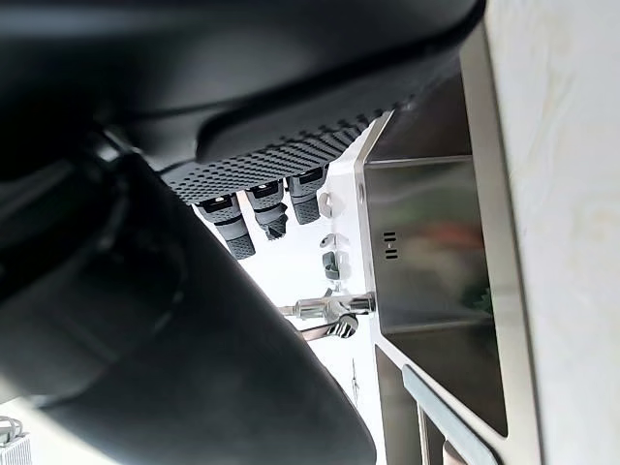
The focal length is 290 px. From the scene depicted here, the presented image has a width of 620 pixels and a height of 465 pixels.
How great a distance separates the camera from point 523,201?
13.3 centimetres

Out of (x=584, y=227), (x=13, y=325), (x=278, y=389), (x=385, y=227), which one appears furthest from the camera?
(x=385, y=227)

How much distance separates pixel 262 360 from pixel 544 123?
14.3cm

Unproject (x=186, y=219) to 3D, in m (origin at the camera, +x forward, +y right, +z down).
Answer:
(0.061, -0.026, -0.005)

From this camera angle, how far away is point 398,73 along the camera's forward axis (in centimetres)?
6.4

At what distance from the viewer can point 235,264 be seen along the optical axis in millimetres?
68

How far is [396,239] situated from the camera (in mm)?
532

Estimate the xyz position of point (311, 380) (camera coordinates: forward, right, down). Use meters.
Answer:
(0.075, 0.000, 0.036)

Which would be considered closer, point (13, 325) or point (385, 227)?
point (13, 325)

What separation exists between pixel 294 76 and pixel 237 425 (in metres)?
0.078

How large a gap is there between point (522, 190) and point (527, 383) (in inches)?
3.43

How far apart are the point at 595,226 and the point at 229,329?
122 millimetres

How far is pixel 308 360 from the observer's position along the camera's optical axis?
7.6 cm

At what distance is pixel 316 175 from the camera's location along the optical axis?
0.150m

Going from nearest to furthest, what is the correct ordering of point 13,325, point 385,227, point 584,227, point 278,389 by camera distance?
point 13,325
point 278,389
point 584,227
point 385,227

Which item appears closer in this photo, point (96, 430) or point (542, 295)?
point (96, 430)

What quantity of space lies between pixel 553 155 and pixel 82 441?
0.568 ft

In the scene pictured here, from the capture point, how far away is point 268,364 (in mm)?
69

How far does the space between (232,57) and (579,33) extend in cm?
13.3

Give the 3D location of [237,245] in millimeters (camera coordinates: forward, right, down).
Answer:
(181, -45, 2)

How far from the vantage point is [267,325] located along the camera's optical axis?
70mm

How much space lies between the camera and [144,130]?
0.059 metres
